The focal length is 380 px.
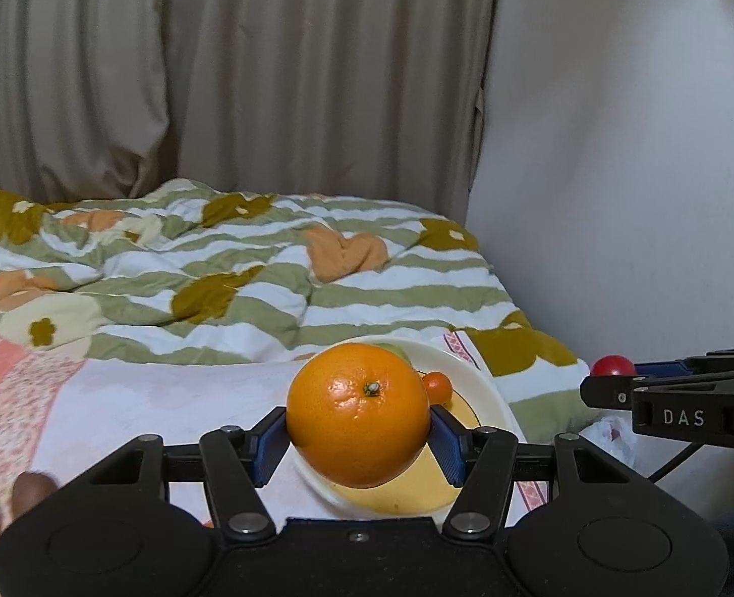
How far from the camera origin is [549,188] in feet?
3.030

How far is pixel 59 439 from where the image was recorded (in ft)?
0.819

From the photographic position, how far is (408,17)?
1.053 meters

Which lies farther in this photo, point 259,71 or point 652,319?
point 259,71

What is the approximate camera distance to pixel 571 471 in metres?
0.074

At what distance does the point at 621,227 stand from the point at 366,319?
1.999ft

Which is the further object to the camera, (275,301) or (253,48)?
(253,48)

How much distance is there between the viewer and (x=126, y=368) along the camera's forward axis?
1.163 ft

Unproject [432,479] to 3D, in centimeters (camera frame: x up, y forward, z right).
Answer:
(-14.9, 28.4, 5.5)

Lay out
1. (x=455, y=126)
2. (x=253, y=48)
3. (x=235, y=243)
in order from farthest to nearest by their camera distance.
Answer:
(x=455, y=126) → (x=253, y=48) → (x=235, y=243)

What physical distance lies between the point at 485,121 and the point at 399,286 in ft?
2.538

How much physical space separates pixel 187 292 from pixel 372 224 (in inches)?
22.60

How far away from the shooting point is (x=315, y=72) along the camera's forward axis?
3.684 feet

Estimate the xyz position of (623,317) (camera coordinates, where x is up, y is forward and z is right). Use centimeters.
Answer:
(-3.1, 69.3, 56.6)

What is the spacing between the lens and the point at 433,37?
109.8 centimetres

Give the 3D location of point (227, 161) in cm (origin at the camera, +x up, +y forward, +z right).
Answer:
(52.1, 128.7, -51.8)

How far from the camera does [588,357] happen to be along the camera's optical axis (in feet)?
2.631

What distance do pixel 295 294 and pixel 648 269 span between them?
74.4cm

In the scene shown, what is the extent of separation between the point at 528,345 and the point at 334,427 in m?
0.544

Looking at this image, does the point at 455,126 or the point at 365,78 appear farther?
the point at 455,126

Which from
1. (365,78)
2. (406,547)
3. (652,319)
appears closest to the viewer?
(406,547)

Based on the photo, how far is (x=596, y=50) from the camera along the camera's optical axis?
0.646 m

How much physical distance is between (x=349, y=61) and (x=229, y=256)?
816 mm
